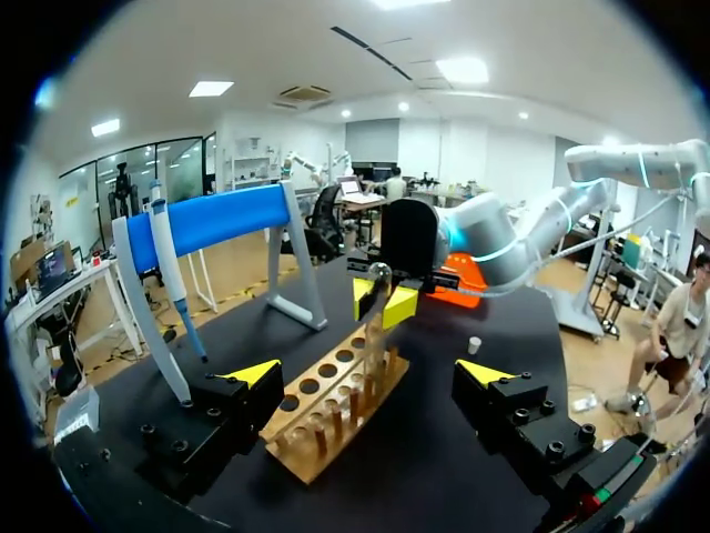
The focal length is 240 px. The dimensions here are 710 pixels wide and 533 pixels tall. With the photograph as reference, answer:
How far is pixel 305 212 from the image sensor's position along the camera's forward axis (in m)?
5.138

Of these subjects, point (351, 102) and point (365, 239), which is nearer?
point (365, 239)

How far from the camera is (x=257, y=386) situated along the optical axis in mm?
81

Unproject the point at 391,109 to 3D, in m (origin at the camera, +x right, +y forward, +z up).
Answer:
(0.508, 4.058, 3.586)

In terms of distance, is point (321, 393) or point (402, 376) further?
point (402, 376)

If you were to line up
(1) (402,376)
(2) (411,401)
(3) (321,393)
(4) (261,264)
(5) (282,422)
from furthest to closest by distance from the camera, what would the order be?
1. (4) (261,264)
2. (1) (402,376)
3. (2) (411,401)
4. (3) (321,393)
5. (5) (282,422)

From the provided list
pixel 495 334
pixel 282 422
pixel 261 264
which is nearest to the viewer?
pixel 282 422

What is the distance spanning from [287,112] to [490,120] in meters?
4.374

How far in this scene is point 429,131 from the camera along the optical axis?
4.558m

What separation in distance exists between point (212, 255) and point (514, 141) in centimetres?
590.9

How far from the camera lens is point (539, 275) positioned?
2.684 m

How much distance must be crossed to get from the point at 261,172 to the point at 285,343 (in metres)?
4.910

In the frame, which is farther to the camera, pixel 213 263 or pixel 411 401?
pixel 213 263

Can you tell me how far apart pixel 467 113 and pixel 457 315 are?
491.4cm

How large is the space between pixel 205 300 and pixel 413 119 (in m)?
5.522

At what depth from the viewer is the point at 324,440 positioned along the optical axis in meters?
0.197

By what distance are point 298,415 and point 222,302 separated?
2089 millimetres

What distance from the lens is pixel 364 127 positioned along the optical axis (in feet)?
17.487

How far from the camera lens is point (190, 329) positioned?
0.223 m

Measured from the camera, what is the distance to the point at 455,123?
4.026m

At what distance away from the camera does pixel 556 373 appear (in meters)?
0.314

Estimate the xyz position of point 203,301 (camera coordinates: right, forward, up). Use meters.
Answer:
(-1.546, 1.835, -0.220)

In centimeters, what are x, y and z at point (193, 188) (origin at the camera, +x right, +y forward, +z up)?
(-411.1, 416.5, 213.3)
